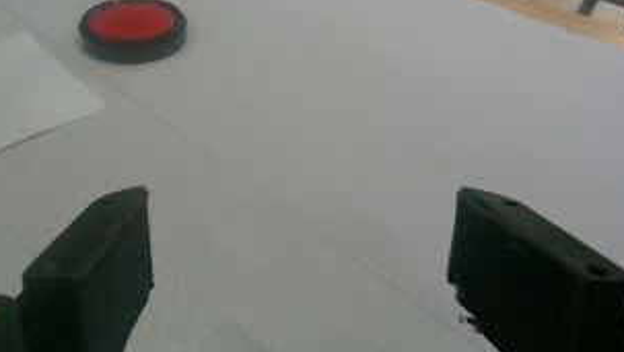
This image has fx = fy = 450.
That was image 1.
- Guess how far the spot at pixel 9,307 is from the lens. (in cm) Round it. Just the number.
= 6
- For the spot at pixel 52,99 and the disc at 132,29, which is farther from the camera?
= disc at 132,29
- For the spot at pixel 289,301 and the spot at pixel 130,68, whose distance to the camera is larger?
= spot at pixel 130,68
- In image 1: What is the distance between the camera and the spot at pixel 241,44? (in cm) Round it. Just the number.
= 30
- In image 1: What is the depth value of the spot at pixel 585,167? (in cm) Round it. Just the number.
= 25
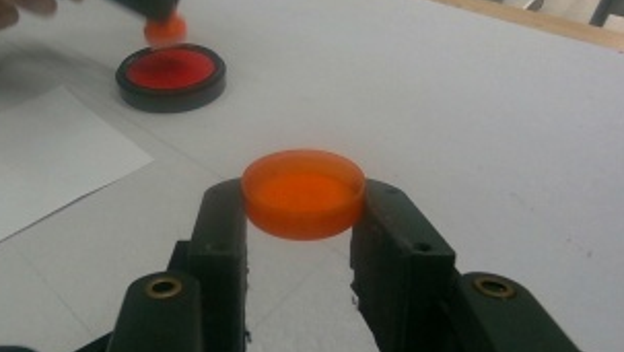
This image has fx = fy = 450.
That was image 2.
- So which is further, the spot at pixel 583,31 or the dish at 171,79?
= spot at pixel 583,31
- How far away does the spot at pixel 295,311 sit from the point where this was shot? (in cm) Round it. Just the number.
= 17
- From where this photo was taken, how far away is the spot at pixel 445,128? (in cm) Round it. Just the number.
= 27
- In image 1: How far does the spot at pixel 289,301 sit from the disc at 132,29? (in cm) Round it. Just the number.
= 21
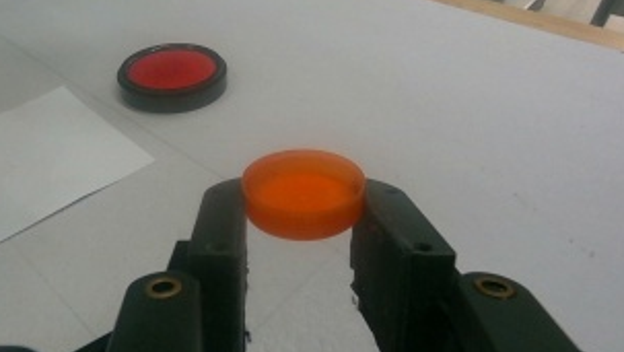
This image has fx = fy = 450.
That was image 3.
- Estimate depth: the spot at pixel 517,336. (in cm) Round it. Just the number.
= 6
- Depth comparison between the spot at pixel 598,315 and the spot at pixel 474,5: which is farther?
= spot at pixel 474,5
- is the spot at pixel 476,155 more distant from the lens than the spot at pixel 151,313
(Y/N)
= Y
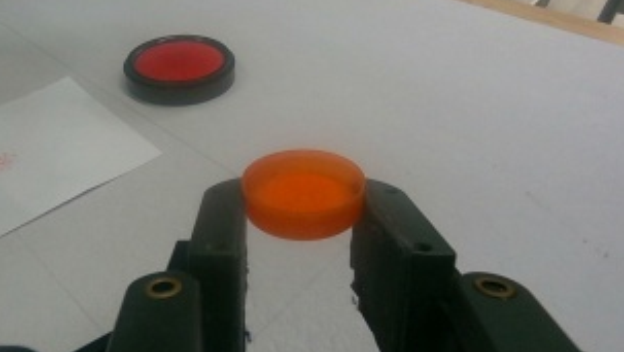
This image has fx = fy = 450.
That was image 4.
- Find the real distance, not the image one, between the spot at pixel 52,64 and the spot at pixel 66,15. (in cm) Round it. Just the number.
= 8
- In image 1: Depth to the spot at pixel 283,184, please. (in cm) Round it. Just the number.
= 21
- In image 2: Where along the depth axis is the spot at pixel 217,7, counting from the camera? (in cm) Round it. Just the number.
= 39
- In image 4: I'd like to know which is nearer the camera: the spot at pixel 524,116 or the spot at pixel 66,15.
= spot at pixel 524,116
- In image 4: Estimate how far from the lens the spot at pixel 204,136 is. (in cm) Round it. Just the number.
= 24
